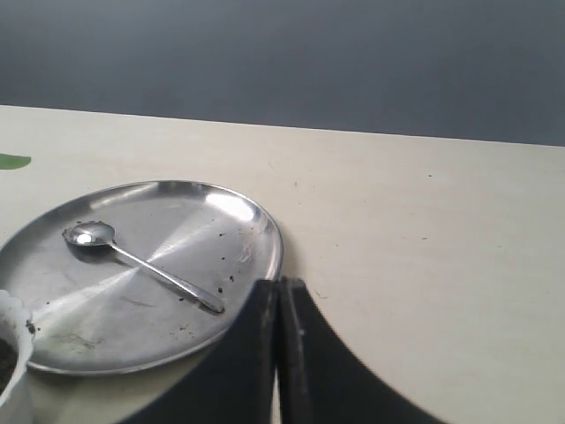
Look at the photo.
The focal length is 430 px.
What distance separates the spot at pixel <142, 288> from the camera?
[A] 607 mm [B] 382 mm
[B] 382 mm

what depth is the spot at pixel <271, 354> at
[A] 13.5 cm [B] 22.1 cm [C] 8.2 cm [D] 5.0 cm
[C] 8.2 cm

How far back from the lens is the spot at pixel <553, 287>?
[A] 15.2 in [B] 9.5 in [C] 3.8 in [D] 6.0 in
[A] 15.2 in

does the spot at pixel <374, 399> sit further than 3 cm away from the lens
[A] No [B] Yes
[B] Yes

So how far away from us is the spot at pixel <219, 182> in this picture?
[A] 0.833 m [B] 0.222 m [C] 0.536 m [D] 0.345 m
[C] 0.536 m

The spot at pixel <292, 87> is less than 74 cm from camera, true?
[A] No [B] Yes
[A] No

